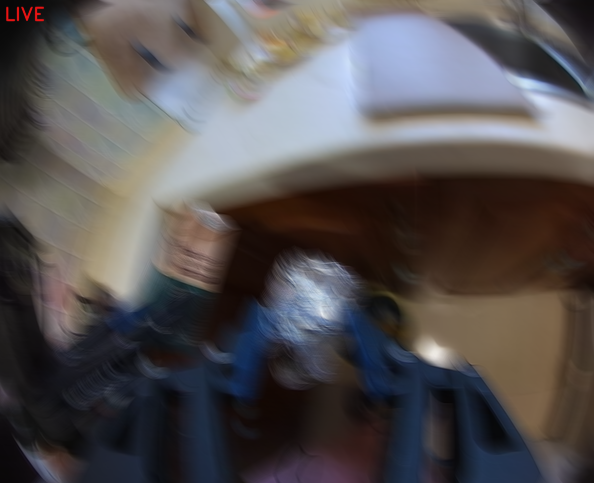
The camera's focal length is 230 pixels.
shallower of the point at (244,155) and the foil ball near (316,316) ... The foil ball near (316,316)
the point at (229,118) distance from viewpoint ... 29.5 cm
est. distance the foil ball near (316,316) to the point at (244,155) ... 19.4 cm
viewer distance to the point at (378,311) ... 79.4 cm
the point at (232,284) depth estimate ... 47.1 cm
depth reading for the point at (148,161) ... 45.9 cm
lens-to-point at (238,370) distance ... 7.2 cm
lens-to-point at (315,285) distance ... 13.5 cm
